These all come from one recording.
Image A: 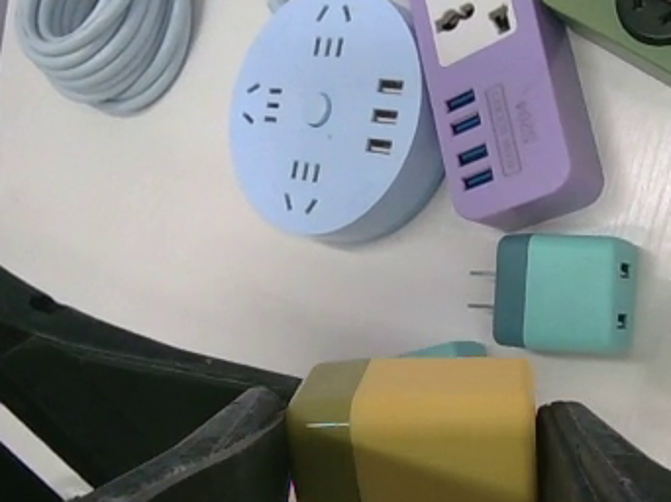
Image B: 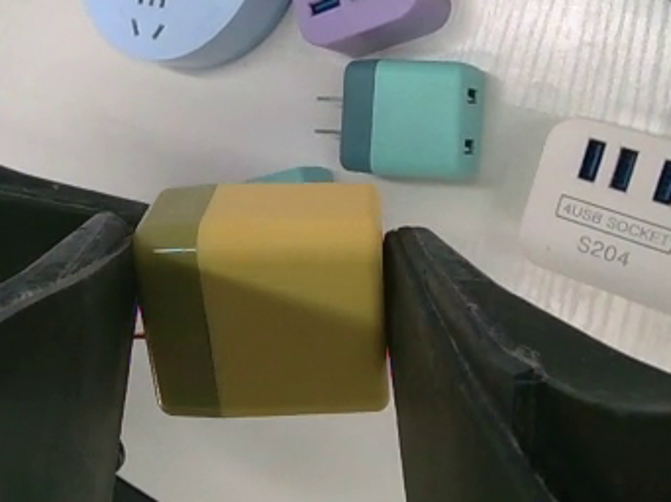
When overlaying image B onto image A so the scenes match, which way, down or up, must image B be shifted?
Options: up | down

down

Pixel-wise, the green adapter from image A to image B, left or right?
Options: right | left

left

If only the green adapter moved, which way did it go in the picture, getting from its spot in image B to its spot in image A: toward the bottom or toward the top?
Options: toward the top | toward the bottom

toward the bottom

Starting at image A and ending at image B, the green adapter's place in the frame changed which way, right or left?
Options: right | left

left

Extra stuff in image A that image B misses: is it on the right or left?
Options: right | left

left

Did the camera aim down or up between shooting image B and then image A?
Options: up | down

up

